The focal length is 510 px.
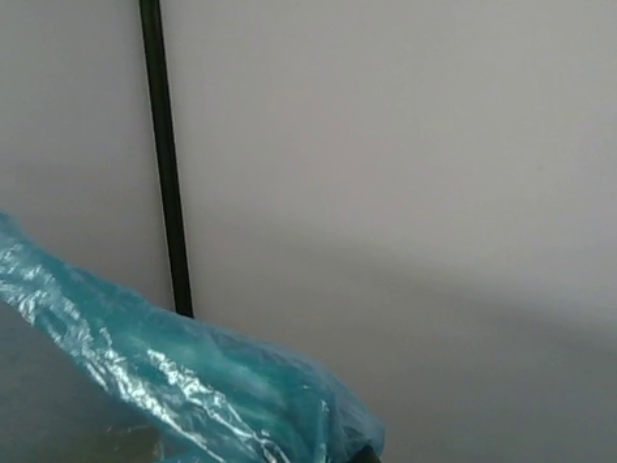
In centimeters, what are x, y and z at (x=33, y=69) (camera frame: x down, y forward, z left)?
(-27.2, 85.5, 46.4)

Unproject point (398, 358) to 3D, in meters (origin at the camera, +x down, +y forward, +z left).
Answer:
(0.201, 0.801, -0.142)

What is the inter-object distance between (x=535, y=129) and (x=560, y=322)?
9.23 inches

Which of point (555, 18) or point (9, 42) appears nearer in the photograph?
point (555, 18)

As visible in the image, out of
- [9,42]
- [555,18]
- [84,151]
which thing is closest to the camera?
[555,18]

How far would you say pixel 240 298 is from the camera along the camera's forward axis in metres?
1.04

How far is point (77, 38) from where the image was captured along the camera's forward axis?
901mm

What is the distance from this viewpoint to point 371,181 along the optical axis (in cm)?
74.7

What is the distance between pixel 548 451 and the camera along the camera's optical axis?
2.197 ft

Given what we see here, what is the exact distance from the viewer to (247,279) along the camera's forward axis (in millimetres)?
1010

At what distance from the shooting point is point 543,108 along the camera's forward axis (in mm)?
564

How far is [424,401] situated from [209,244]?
534 millimetres

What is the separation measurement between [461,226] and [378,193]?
0.13m

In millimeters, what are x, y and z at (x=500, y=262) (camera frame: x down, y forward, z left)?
(40, 647, -244)

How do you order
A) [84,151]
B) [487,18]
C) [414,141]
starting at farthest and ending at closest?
[84,151], [414,141], [487,18]

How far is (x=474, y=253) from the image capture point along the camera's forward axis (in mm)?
667

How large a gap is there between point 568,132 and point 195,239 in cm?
76.5

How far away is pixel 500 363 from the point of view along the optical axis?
2.241ft

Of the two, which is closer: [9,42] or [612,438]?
[612,438]

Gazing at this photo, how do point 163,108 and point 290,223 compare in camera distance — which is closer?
point 290,223

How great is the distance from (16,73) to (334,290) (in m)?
0.64

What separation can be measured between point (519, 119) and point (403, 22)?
0.631ft

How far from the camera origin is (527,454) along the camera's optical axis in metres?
0.69
